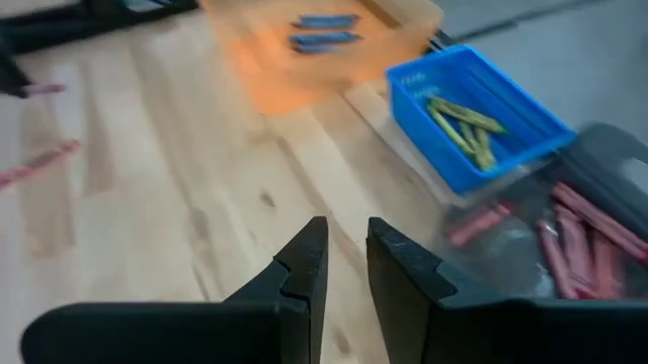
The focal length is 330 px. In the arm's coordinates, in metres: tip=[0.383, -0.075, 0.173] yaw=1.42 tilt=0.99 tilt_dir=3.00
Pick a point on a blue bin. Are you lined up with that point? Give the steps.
Blue bin: pixel (453, 75)
Spot straight below the gripper: (342, 340)
Offset right in the picture ≈ 0.140 m
Offset up in the picture ≈ 0.278 m
Picture right, in the arm's axes = (cos(yaw), sin(yaw)) = (cos(1.42), sin(1.42)) = (0.150, 0.989)
Picture up, in the arm's axes = (-sin(yaw), cos(yaw)) = (-0.989, 0.150)
Move = offset right × picture right + offset up × picture up = 0.140 × (0.150, 0.989) + 0.278 × (-0.989, 0.150) = (-0.254, 0.180) m
Target = tip + move = (0.383, -0.075) + (-0.254, 0.180) = (0.129, 0.105) m
Distance to move = √((-0.254)² + 0.180²) = 0.311 m
Lined up (within 0.02 m)? 0.311 ≥ 0.02, so no
